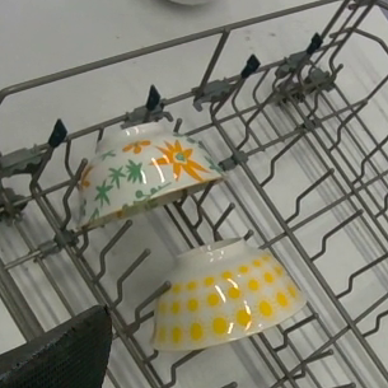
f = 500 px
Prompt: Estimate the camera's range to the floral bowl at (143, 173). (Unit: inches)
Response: About 13 inches

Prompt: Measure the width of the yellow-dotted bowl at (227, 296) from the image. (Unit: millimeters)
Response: About 70 millimeters

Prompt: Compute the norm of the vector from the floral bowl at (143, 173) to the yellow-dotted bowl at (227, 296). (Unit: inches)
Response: About 4 inches

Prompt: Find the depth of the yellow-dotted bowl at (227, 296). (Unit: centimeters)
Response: About 33 centimeters

